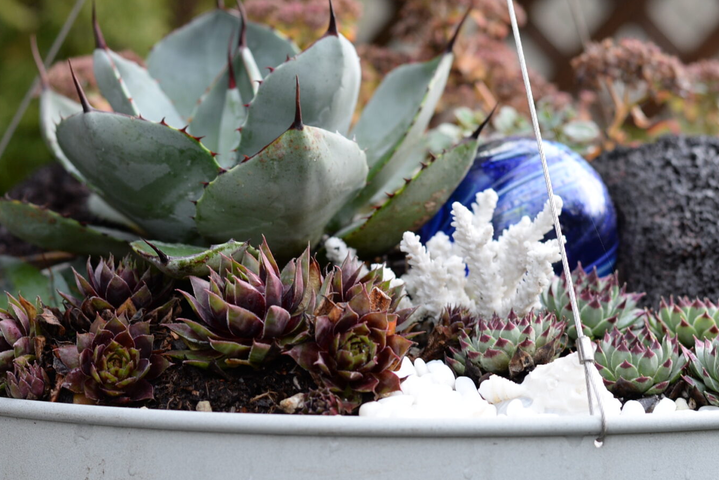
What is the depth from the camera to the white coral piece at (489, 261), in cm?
131.6
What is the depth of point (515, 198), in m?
1.402
